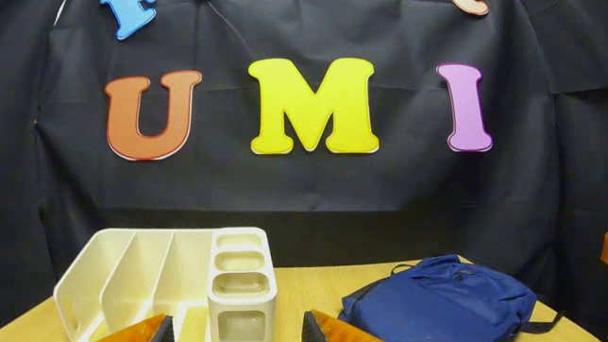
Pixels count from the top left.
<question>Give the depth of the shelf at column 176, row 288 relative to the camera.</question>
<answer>51.7cm.</answer>
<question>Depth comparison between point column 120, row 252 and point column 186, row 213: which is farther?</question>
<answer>Point column 186, row 213.</answer>
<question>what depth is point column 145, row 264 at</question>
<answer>50.5cm.</answer>
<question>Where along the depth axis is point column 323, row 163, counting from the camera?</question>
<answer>78.7cm.</answer>
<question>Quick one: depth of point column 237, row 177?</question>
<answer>77.2cm.</answer>
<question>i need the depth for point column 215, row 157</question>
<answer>76.6cm.</answer>
